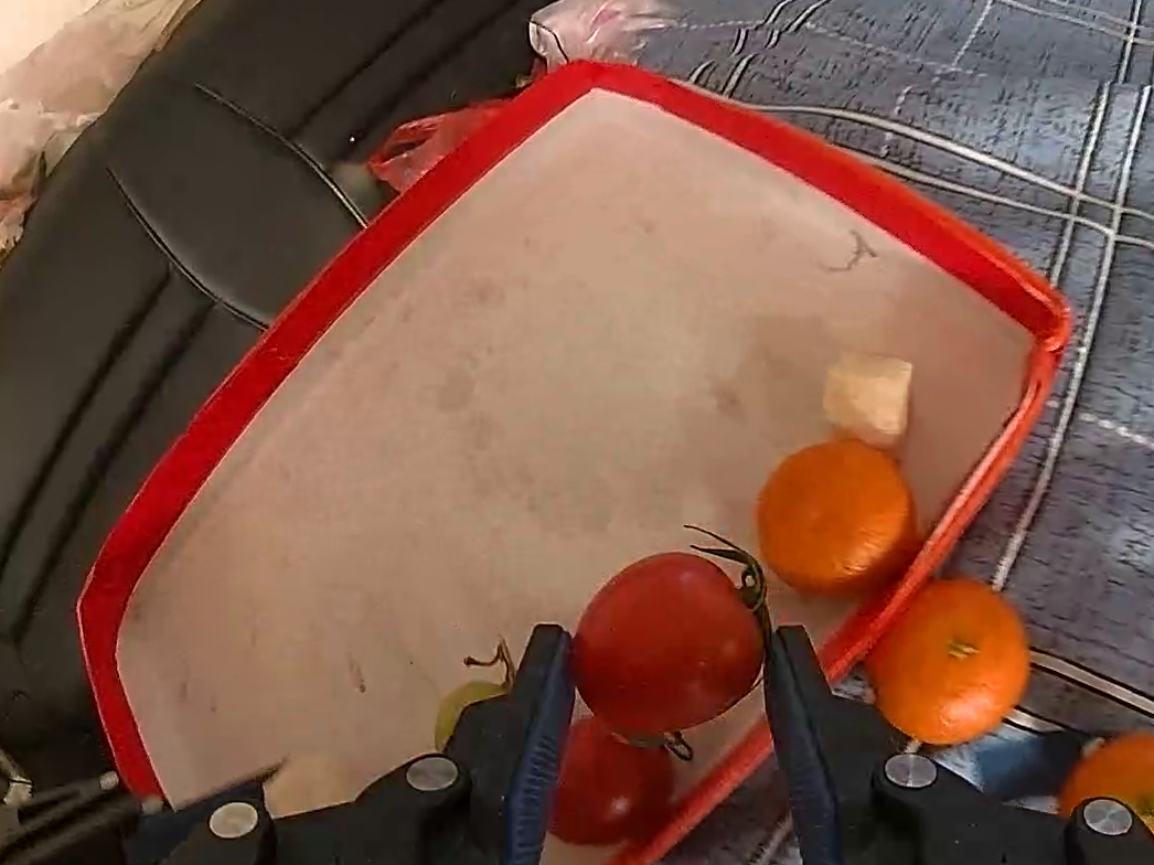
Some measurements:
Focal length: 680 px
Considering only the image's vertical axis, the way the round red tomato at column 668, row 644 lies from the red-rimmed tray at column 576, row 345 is down.
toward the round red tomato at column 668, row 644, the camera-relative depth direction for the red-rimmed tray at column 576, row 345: closer
